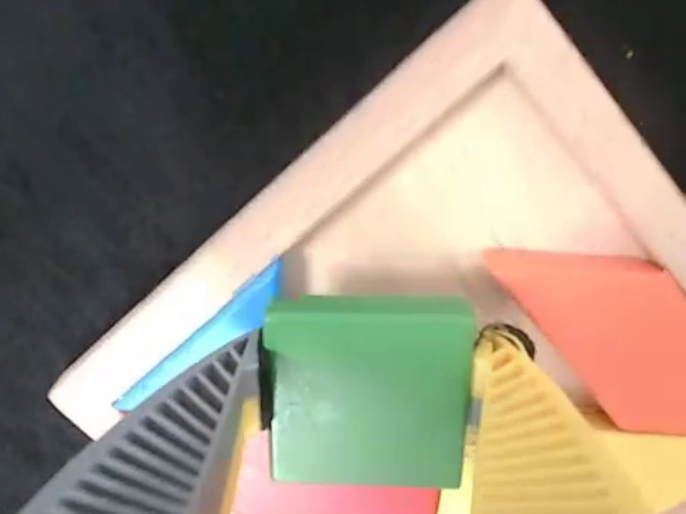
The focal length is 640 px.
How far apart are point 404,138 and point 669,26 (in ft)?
0.151

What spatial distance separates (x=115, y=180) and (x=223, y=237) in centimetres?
2.3

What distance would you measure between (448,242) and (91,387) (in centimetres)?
7.9

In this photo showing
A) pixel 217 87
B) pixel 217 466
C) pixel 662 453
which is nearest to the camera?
pixel 217 466

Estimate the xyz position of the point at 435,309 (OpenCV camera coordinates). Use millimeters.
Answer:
(16, 9, 112)

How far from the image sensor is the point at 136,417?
9.8 centimetres

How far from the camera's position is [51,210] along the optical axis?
12.3 centimetres

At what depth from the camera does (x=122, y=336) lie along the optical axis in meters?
0.129

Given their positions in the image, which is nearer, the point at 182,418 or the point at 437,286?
the point at 182,418

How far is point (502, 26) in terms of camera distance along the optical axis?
109 millimetres

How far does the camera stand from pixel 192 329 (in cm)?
12.9

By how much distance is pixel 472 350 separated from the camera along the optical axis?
4.43 inches

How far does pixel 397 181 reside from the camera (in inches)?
4.75

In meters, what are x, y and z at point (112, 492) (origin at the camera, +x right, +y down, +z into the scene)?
(-0.031, 0.031, 0.084)

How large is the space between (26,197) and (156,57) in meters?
0.038

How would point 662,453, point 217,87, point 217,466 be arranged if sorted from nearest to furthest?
point 217,466
point 217,87
point 662,453

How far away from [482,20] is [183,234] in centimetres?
6.7

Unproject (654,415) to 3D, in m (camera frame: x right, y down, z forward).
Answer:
(0.062, 0.032, 0.134)

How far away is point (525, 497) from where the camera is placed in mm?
87

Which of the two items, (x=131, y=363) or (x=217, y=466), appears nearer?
(x=217, y=466)

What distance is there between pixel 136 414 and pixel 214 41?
0.211 ft

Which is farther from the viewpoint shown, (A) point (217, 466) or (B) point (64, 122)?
(B) point (64, 122)

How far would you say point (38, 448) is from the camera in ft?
0.464
